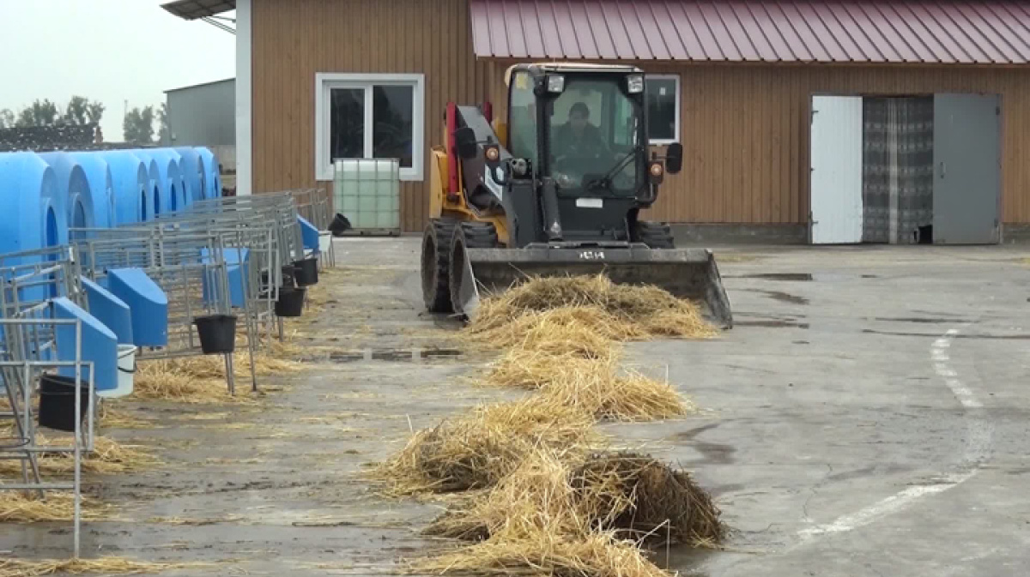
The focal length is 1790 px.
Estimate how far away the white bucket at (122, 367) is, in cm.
982.0
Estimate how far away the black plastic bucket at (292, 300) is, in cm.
1453.9
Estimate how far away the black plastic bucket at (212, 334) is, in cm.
1142.2
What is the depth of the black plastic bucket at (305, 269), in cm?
1703.1
